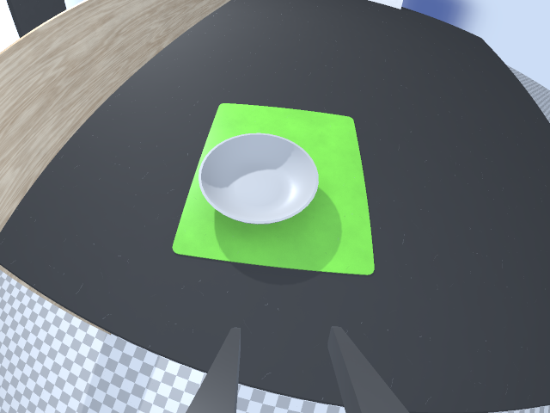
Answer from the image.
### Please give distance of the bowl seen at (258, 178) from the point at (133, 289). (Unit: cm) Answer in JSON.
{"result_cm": 19.9}

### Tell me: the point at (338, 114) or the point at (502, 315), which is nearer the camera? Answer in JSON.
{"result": "point at (502, 315)"}

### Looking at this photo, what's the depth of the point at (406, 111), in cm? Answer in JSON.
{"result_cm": 49.8}

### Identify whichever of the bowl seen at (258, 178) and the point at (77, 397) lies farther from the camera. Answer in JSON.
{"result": "point at (77, 397)"}

